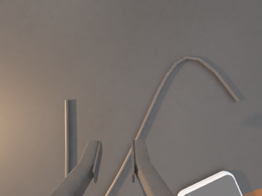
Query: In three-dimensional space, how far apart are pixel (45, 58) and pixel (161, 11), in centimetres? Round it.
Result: 16
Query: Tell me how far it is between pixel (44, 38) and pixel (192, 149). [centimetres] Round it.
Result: 23
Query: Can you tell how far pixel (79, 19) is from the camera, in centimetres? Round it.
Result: 20
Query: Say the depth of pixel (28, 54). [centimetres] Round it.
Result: 20
